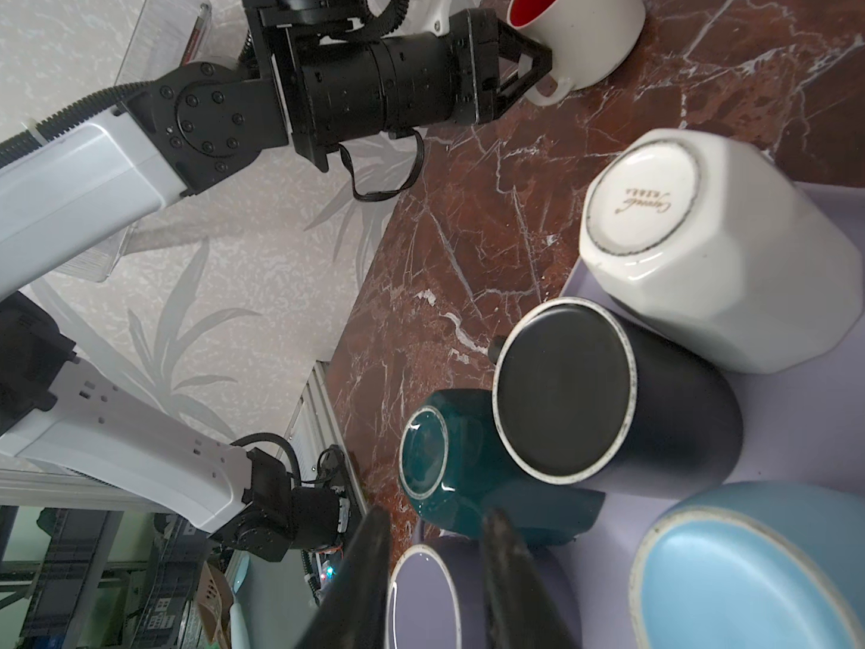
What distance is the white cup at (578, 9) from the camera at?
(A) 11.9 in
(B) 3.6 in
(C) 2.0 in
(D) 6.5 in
(A) 11.9 in
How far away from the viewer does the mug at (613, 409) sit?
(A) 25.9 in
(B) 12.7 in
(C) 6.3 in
(C) 6.3 in
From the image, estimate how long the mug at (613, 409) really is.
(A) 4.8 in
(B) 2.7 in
(A) 4.8 in
